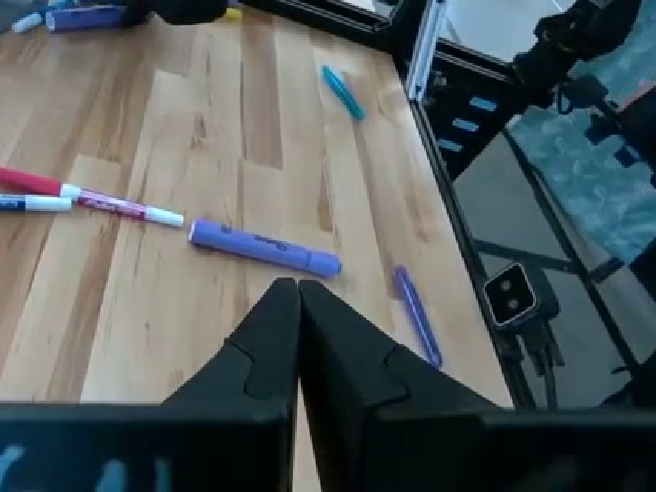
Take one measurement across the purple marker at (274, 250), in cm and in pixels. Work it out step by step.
Physical size ≈ 11.8 cm
Edge pixels: (191, 230), (339, 266)
Size in pixels = √((339 - 191)² + (266 - 230)²) = 152 px
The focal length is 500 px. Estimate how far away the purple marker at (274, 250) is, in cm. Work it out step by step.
Depth = focal length × physical size / size in pixels = 500 × 11.8 / 152 = 38.8 cm
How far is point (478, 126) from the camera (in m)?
0.800
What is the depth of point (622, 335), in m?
1.906
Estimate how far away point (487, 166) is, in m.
2.387
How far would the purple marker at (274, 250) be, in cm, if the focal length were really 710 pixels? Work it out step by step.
Depth = focal length × physical size / size in pixels = 710 × 11.8 / 152 = 55.1 cm
